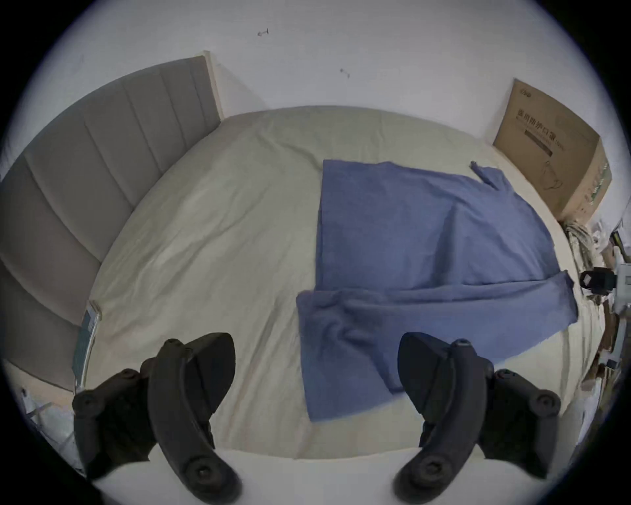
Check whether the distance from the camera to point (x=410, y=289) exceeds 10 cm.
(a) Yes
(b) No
(a)
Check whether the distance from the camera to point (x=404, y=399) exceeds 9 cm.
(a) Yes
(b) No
(a)
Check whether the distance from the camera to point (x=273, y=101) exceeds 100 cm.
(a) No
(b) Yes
(a)
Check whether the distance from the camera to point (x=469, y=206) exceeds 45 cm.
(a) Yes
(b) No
(b)
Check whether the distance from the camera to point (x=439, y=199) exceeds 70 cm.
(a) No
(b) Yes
(a)
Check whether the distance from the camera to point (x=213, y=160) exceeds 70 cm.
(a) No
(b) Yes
(a)
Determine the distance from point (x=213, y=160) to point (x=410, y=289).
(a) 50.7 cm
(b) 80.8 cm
(a)
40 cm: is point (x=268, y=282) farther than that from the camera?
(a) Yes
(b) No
(b)
